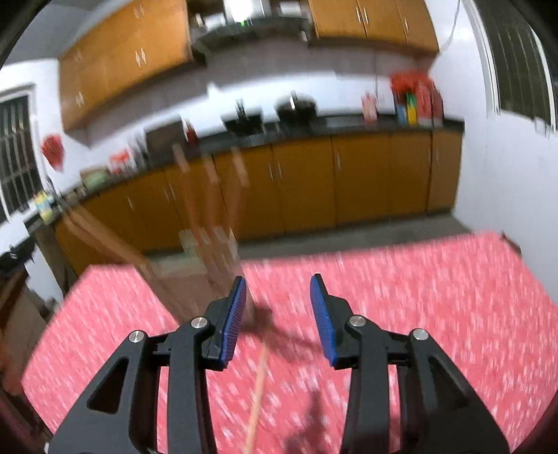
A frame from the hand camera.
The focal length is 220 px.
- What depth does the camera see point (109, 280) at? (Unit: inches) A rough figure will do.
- 17in
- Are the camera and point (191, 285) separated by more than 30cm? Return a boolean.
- False
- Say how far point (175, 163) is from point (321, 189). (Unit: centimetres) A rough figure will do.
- 100cm
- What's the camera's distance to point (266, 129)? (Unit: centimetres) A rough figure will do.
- 143cm
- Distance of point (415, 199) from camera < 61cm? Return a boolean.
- False
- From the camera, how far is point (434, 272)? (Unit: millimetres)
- 331mm
